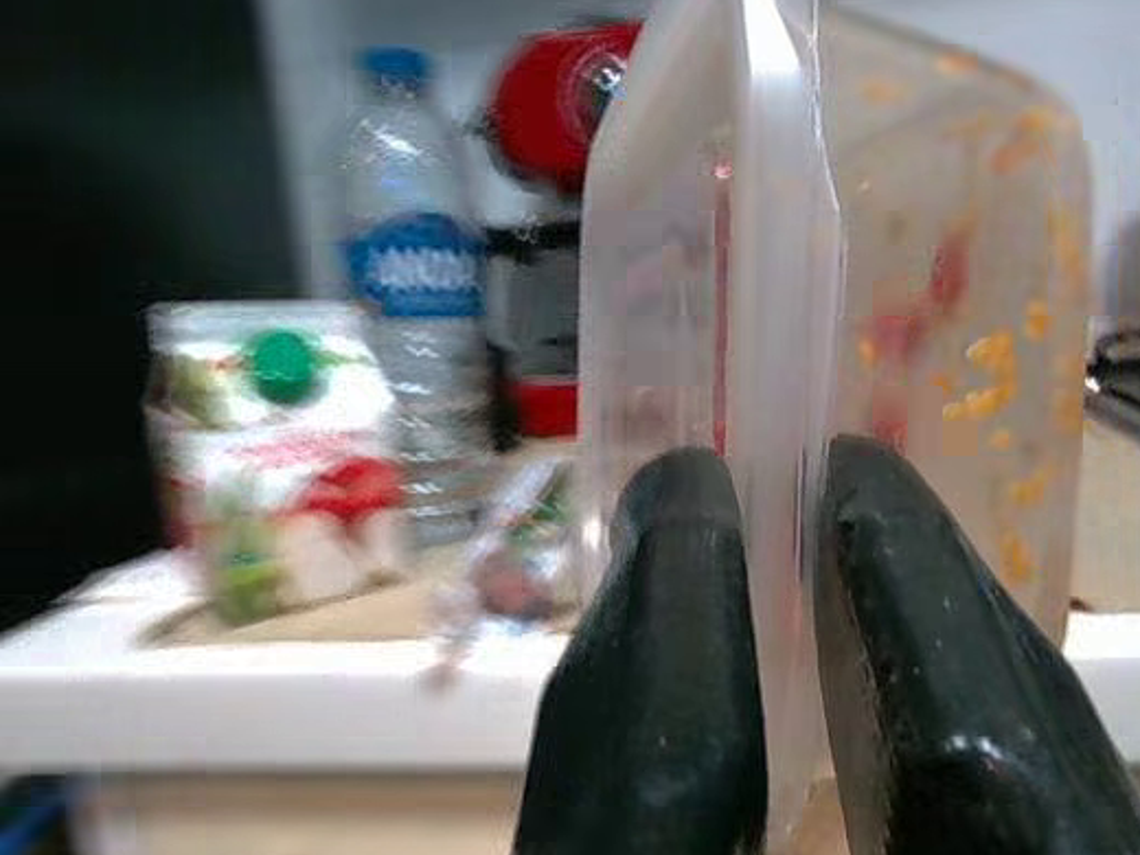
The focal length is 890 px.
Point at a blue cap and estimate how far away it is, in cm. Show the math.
Pixel: (386, 64)
Edge pixels: (362, 66), (428, 66)
Size in the image = 428 − 362 = 66 px
Actual size ≈ 2.7 cm
Depth = focal length × actual size ÷ size in the image = 890 × 2.7 ÷ 66 = 36.4 cm
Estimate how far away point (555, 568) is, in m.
0.277
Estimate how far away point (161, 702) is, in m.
0.278
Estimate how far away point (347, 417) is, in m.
0.312
